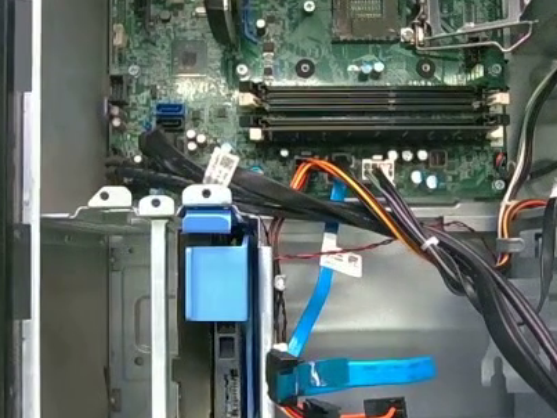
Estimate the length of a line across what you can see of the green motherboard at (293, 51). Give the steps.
Real size: about 24.1 cm
Edge pixels: (111, 51), (501, 51)
Size in pixels = 501 - 111 = 390 px
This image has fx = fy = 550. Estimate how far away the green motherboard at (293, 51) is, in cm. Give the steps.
Distance = focal length * real size / size in pixels = 550 * 24.1 / 390 = 34.0 cm
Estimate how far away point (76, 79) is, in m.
0.273
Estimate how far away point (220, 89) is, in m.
0.337
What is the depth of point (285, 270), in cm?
35.1
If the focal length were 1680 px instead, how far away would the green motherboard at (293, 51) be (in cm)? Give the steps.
Distance = focal length * real size / size in pixels = 1680 * 24.1 / 390 = 103.8 cm
